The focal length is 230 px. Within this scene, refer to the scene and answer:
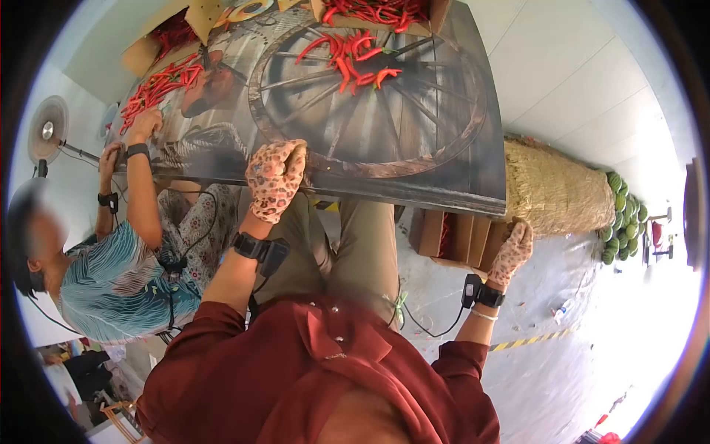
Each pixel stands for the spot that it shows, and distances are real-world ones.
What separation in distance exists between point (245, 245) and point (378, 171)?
24.4cm

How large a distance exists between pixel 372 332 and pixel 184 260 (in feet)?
1.786

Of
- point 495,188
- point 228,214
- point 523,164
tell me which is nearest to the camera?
point 495,188

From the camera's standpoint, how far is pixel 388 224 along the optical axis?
1.649 feet

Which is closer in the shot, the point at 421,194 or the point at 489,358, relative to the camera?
the point at 421,194

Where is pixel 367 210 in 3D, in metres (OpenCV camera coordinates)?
(0.025, -0.012, 0.496)

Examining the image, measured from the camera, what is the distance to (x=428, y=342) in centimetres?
100.3

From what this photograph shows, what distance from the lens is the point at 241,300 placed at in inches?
12.91

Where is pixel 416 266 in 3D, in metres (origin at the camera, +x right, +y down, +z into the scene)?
(0.291, 0.241, 1.053)

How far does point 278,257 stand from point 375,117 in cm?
29.1

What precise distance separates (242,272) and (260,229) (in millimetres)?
82

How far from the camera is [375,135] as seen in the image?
0.363 meters

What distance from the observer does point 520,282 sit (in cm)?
102.4

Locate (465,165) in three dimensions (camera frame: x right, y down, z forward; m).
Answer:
(0.188, -0.087, 0.354)

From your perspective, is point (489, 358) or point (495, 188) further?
point (489, 358)

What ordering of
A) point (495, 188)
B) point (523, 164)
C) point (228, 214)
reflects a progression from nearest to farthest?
point (495, 188)
point (228, 214)
point (523, 164)

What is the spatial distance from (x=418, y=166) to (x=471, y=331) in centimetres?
33.5

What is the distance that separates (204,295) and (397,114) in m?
0.457

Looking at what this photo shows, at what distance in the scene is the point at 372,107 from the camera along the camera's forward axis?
1.204ft

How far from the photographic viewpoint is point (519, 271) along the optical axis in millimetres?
1024

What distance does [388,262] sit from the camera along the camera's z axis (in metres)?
0.496

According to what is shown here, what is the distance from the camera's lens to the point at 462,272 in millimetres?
1031
